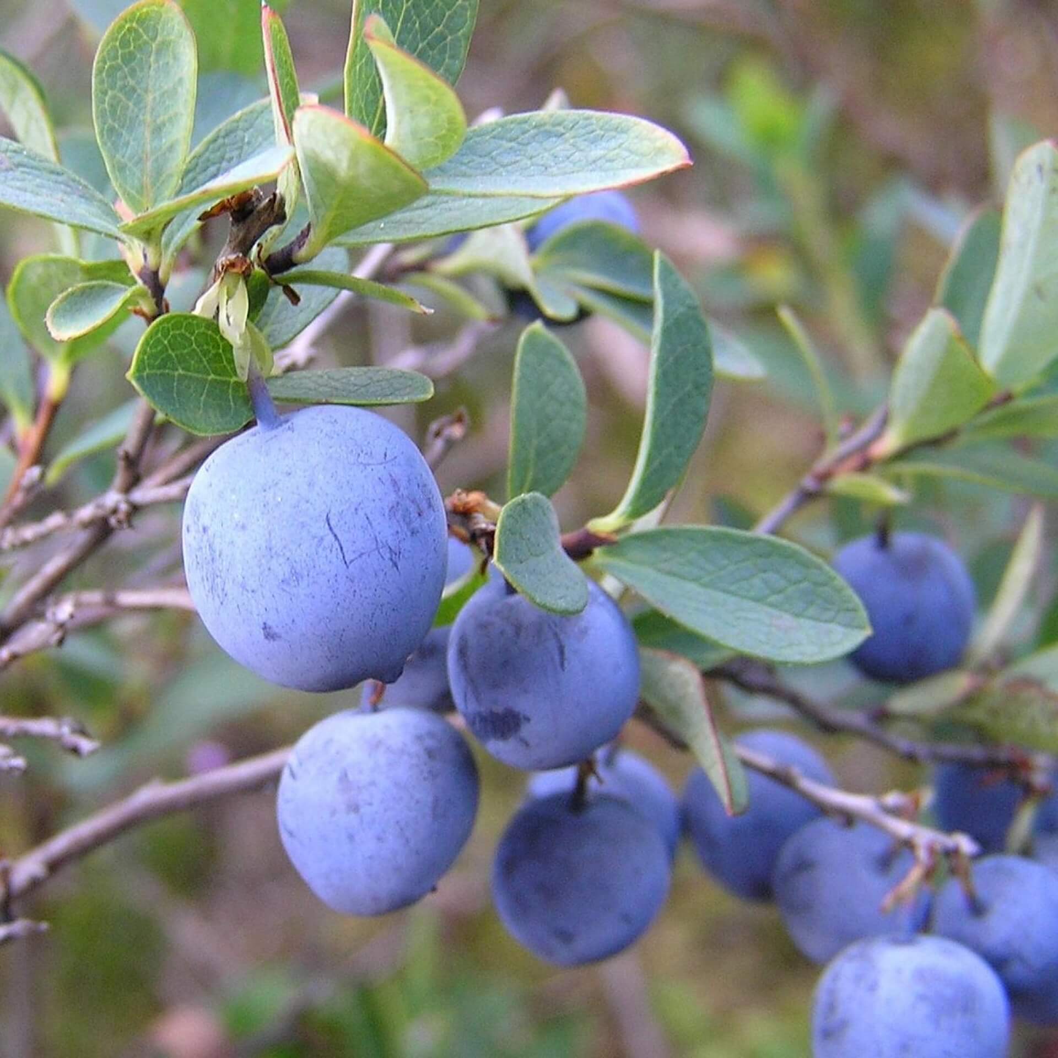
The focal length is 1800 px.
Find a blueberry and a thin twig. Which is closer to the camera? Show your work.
Blueberry: pixel (317, 548), depth ≈ 6.1 cm
Thin twig: pixel (139, 816), depth ≈ 9.1 cm
Comparison: 6.1 < 9.1
Answer: blueberry
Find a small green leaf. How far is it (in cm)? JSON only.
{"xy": [668, 397], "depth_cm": 7.5}
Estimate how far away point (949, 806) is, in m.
0.101
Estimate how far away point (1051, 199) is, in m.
0.082
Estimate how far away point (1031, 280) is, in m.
0.086
